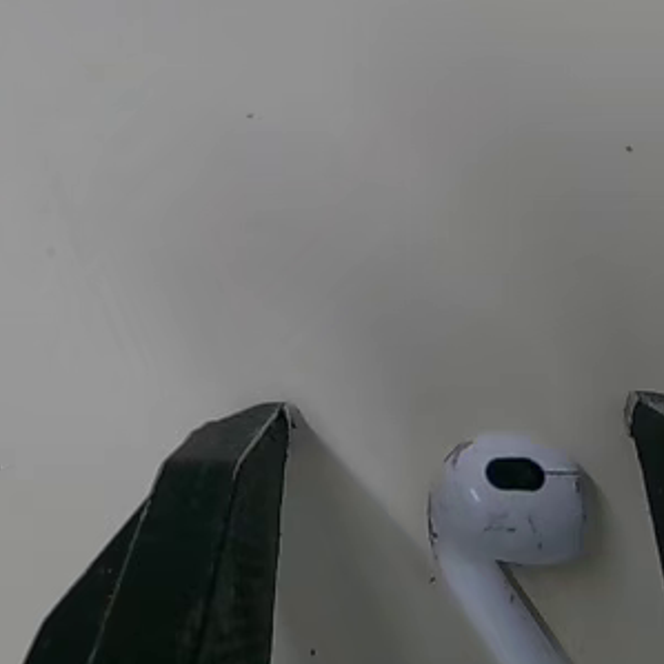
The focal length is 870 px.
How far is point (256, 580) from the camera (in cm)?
8.0
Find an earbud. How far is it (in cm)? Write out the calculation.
Position in the image: (505, 502)
Edges: (492, 652), (515, 437)
Size in the image = sqrt((515 - 492)**2 + (652 - 437)**2) = 216 px
Physical size ~ 2.4 cm
Depth = focal length * physical size / size in the image = 870 * 2.4 / 216 = 9.7 cm
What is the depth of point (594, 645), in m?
0.099
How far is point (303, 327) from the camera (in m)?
0.105
